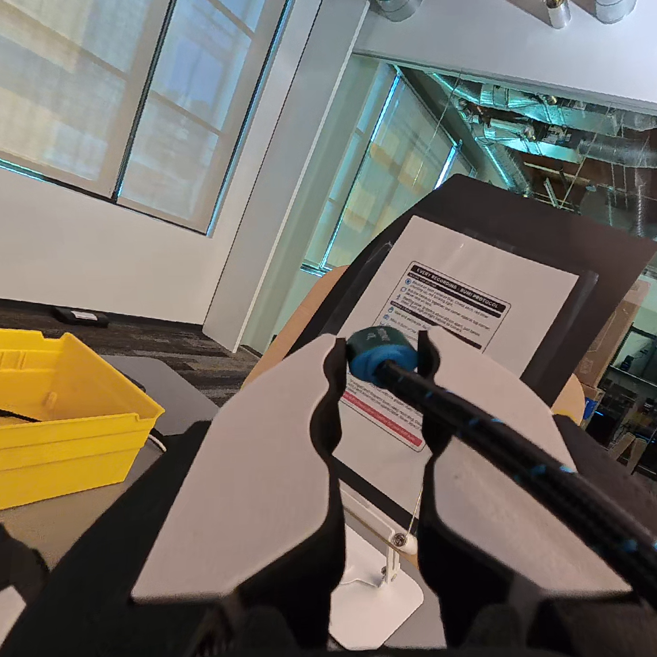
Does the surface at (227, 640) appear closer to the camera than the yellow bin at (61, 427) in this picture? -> Yes.
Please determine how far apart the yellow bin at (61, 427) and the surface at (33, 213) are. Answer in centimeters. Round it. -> 281
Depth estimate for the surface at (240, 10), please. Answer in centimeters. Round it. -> 329
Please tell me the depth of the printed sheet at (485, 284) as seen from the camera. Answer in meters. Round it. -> 0.48
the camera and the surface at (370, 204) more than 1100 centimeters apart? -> No.
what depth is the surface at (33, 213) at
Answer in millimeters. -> 2841
